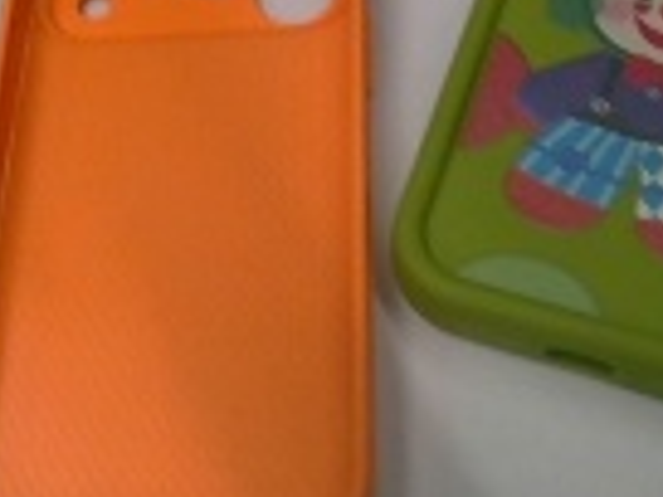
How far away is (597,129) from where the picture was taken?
0.195m

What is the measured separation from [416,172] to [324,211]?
2.1cm

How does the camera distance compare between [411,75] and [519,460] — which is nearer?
[519,460]

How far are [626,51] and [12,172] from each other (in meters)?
0.124

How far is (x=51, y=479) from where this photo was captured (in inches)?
7.39

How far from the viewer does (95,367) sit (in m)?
0.195

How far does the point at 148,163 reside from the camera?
21.2 cm

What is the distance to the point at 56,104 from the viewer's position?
22.0 centimetres

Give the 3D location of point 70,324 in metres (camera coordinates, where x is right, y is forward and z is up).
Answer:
(-0.048, 0.199, -0.014)

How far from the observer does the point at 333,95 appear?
213 mm

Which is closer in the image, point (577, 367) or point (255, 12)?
point (577, 367)

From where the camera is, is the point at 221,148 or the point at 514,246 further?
the point at 221,148

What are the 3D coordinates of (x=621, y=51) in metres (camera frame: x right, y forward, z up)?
(0.056, 0.201, 0.038)

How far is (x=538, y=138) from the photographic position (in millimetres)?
195

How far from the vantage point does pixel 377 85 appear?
0.711 feet

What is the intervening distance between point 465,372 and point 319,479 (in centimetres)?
3.2

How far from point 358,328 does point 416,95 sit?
0.178 ft

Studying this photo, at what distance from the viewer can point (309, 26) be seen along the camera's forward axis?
0.221 m

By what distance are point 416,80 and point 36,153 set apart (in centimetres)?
7.9

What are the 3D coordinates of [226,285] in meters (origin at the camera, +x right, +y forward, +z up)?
(-0.019, 0.199, -0.006)

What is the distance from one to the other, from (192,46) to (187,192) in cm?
3.5
